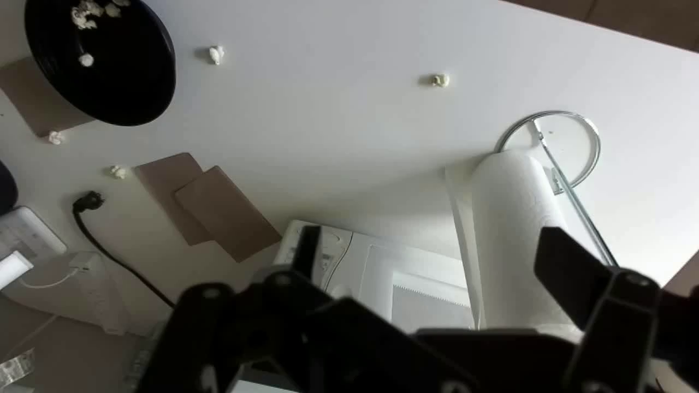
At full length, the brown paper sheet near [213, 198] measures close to 15.8 cm.
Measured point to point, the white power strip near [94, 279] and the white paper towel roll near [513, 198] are 73.1 cm apart.
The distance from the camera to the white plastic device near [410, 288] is 57.4 cm.
